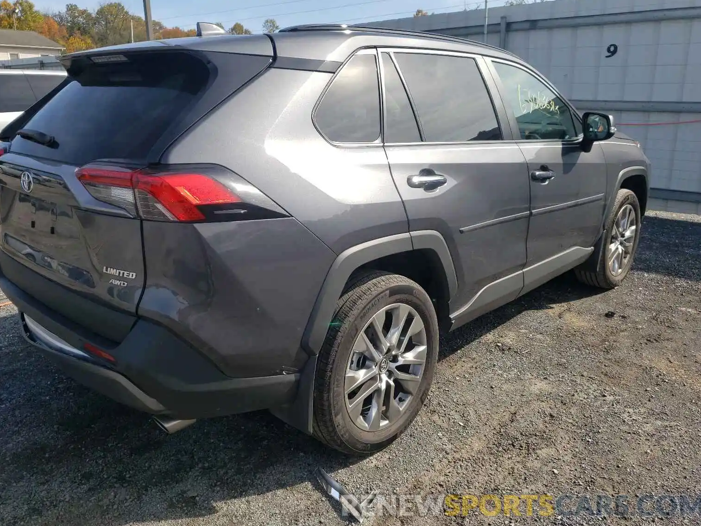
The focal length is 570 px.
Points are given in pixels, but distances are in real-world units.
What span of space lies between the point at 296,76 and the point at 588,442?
7.11 feet

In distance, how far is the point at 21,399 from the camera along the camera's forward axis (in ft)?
10.2

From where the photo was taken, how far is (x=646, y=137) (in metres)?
8.39

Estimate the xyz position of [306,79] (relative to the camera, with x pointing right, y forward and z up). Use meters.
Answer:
(-0.18, 2.34, 0.75)

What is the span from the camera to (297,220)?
2.16 m

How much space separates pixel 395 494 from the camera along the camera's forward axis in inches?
95.6

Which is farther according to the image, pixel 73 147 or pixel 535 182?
pixel 535 182

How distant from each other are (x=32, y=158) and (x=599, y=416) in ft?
9.77

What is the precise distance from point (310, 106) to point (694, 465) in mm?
2336

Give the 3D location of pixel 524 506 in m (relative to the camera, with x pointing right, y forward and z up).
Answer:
(0.71, 2.35, -1.00)

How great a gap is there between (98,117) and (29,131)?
0.51 meters

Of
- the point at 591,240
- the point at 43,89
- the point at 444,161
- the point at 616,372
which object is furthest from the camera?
the point at 43,89

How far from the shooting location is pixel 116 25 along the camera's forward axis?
194ft

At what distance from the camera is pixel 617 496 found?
2.40m

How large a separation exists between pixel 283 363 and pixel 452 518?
36.4 inches

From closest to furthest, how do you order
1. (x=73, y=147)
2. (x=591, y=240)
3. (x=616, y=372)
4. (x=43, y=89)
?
(x=73, y=147) < (x=616, y=372) < (x=591, y=240) < (x=43, y=89)

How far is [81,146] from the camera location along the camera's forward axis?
7.46ft

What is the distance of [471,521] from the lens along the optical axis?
7.48 ft

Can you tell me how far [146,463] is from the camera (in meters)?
2.61

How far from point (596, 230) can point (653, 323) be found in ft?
2.60

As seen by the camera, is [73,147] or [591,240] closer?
[73,147]

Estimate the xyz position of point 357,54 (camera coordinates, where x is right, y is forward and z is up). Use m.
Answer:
(0.03, 2.59, 0.95)
